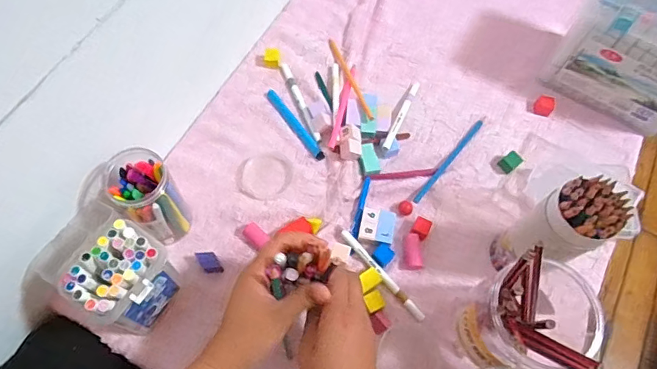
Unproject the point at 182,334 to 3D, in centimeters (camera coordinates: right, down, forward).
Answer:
(-16.2, 16.6, 51.9)

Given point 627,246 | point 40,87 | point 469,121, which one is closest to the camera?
point 40,87

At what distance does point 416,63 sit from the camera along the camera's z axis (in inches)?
27.46

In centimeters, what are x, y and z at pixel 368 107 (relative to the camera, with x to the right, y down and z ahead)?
(5.4, -10.5, 63.8)

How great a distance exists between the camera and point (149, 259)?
42.1 centimetres

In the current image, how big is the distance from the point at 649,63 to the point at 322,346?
52.9cm

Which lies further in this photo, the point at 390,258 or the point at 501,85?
the point at 501,85

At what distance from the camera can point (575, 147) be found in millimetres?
635

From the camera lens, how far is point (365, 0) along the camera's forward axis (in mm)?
744

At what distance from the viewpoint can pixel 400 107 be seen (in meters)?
0.648

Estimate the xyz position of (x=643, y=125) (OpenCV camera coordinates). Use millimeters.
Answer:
(437, -81, 661)

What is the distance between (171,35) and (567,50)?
1.676 ft

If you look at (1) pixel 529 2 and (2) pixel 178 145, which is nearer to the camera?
(2) pixel 178 145

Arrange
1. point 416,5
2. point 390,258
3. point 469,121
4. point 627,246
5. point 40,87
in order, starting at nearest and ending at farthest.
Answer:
point 40,87, point 390,258, point 469,121, point 416,5, point 627,246

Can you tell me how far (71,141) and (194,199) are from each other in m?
0.170

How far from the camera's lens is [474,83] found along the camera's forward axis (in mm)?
687

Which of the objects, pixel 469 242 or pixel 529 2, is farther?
pixel 529 2

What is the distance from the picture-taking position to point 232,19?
0.615 metres

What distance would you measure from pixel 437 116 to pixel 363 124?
112mm

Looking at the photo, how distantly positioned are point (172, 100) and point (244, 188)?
0.139 m

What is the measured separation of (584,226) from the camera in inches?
16.54

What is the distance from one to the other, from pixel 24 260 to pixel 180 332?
0.570 feet

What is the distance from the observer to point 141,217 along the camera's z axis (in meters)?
0.478
